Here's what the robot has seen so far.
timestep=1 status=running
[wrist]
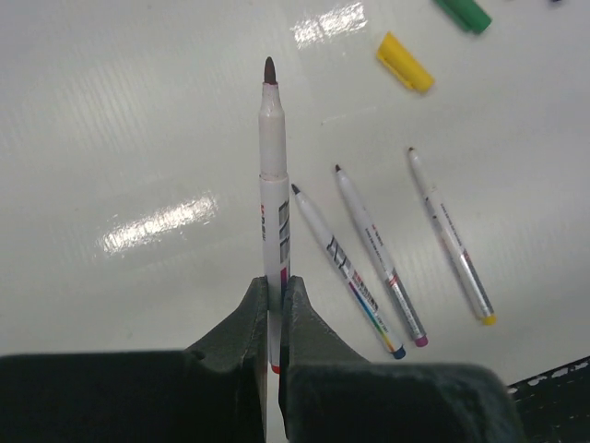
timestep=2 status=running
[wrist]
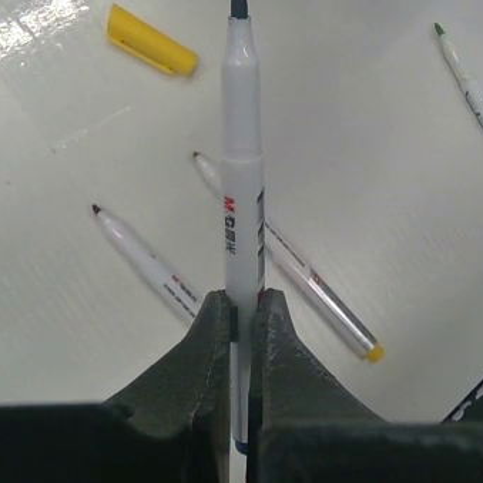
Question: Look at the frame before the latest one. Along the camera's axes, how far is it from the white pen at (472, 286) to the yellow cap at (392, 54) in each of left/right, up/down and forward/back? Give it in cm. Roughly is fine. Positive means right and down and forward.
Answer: -6, -14, -2

